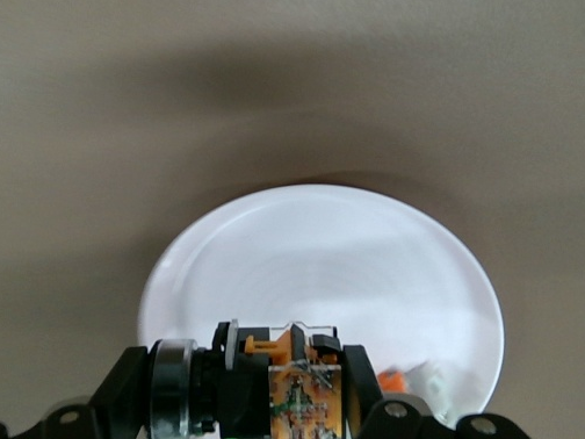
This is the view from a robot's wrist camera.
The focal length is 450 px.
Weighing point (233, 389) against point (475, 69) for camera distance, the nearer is point (233, 389).
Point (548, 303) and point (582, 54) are 122 millimetres apart.
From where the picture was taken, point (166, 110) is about 209 millimetres away.
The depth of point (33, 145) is 219 millimetres.
